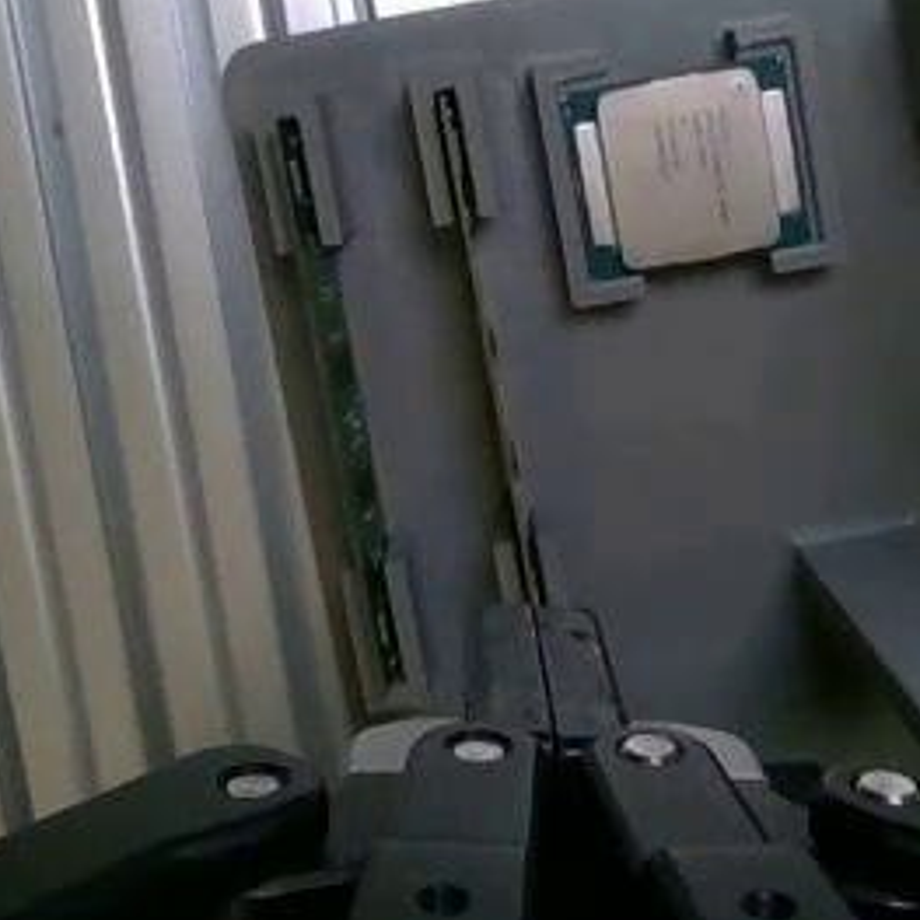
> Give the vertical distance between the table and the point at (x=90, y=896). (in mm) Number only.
259
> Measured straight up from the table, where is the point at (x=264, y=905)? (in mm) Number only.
250
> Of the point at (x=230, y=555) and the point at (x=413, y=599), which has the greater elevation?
point at (x=413, y=599)
